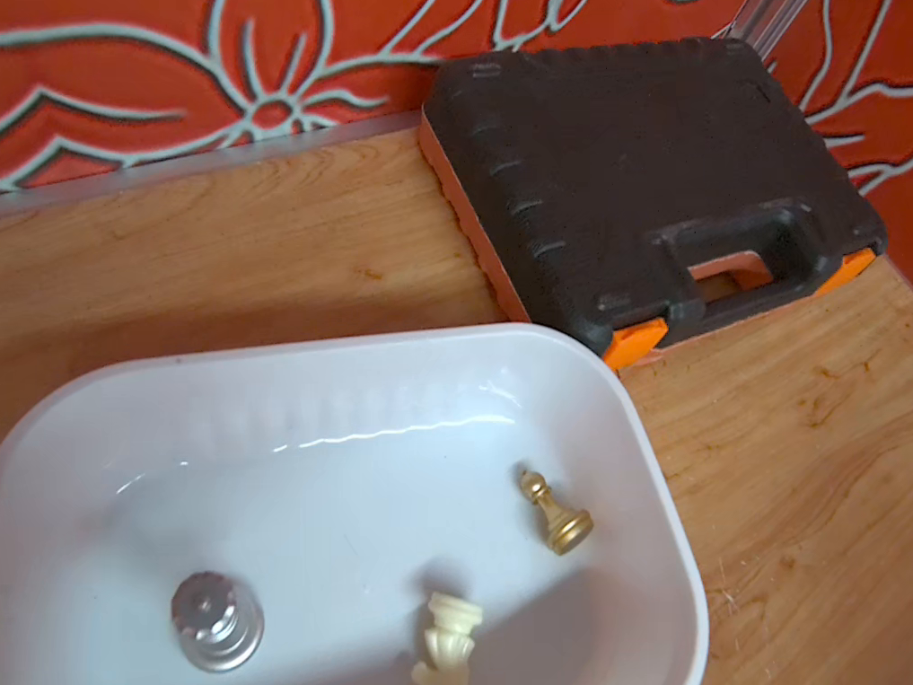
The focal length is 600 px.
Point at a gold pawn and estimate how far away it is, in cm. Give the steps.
Position in the image: (556, 512)
Edges: (519, 489), (581, 541)
Span in the image = sqrt((581 - 519)^2 + (541 - 489)^2) = 81 px
Real span ≈ 3.8 cm
Depth = focal length * real span / span in the image = 600 * 3.8 / 81 = 28.1 cm
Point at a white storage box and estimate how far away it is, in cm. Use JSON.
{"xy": [331, 471], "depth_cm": 28.0}
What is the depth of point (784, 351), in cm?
40.5
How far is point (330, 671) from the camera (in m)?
0.248
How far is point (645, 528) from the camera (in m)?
0.261
